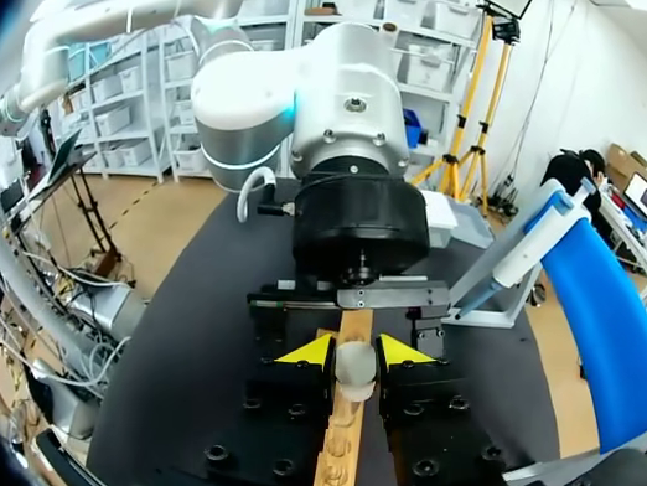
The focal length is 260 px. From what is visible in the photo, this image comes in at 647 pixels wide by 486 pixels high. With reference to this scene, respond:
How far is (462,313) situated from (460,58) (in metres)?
2.04

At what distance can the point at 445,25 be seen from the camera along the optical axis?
1058 mm

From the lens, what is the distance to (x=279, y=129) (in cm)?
24.1

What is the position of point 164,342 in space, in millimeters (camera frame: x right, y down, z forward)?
(-254, 153, 333)

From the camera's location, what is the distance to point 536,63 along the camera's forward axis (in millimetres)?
1275

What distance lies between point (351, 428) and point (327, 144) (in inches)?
9.48

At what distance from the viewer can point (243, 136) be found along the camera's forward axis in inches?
8.89

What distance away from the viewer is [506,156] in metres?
1.93

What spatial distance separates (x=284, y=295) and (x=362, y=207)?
92 mm

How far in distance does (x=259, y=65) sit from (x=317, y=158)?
120 millimetres

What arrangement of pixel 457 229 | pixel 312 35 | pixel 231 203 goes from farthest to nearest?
1. pixel 312 35
2. pixel 231 203
3. pixel 457 229

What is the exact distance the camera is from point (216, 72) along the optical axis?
187mm

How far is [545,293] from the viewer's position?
1.35 metres

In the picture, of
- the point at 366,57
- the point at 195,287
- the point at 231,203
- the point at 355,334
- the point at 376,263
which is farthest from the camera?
the point at 231,203

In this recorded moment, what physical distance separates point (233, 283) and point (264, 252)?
0.09 m

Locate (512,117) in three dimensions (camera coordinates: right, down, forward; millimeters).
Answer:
(1640, -1144, 1677)

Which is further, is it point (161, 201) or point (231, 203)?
point (161, 201)

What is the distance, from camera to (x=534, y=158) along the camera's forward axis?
1.85 metres

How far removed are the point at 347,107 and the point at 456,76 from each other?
6.741 feet

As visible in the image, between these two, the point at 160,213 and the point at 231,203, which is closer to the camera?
the point at 231,203

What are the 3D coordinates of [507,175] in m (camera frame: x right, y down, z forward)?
(1.781, -0.676, 2.040)

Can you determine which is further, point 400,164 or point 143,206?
point 143,206

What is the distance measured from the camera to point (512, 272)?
0.22m
